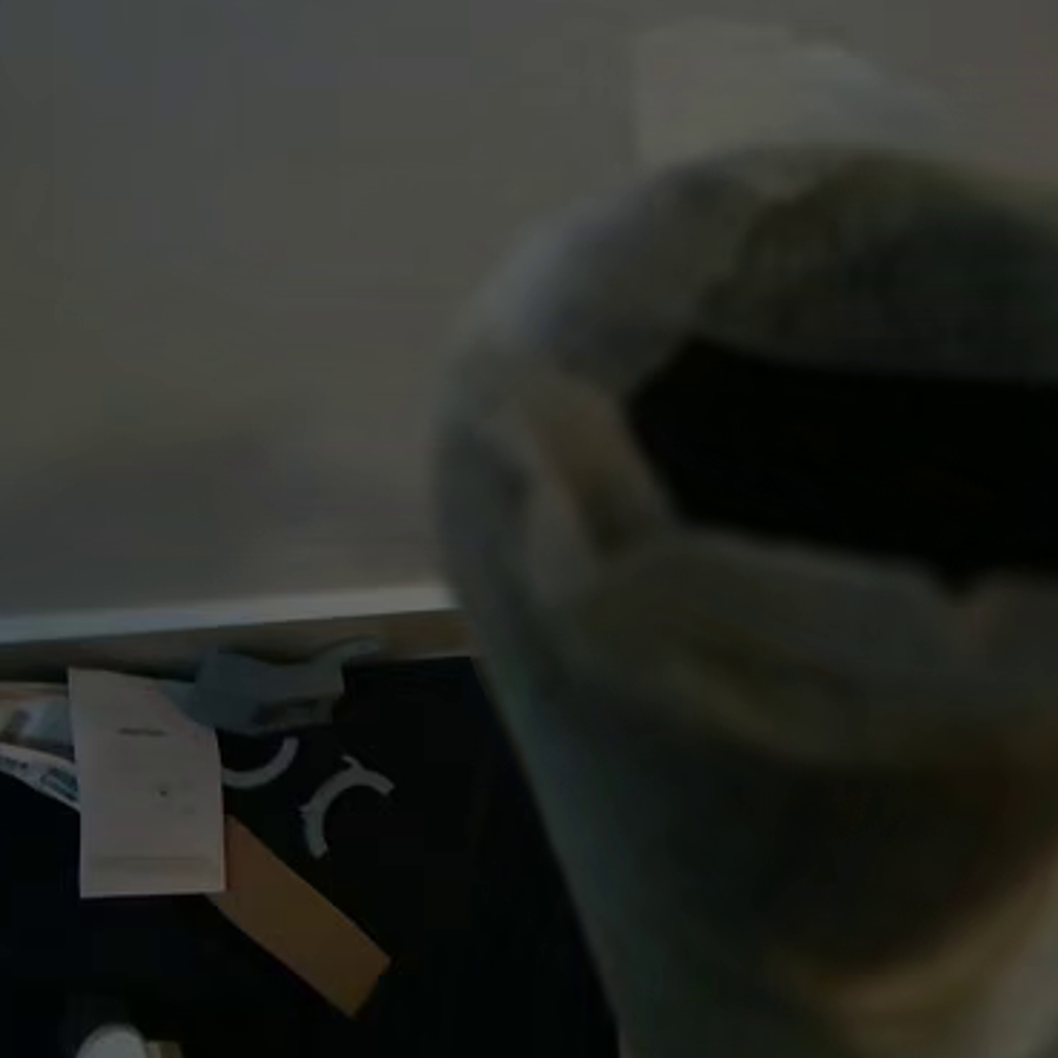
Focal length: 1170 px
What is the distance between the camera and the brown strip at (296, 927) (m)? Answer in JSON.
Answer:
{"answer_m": 0.744}
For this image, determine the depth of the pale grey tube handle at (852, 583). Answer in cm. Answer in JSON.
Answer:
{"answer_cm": 11.0}
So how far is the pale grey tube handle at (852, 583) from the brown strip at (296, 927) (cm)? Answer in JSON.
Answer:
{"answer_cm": 76.2}
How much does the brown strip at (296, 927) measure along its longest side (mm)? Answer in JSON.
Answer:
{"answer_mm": 122}
